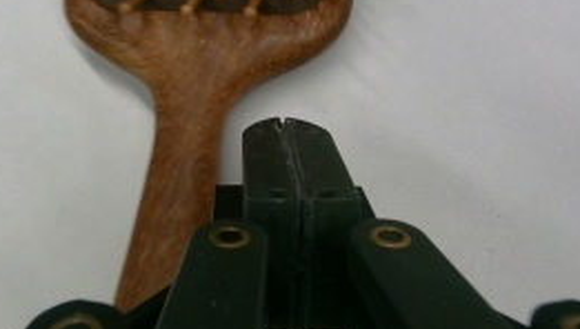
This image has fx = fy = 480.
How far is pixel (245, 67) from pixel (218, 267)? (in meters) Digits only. 0.072
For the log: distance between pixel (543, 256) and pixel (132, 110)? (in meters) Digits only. 0.115
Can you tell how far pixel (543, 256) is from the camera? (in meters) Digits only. 0.130
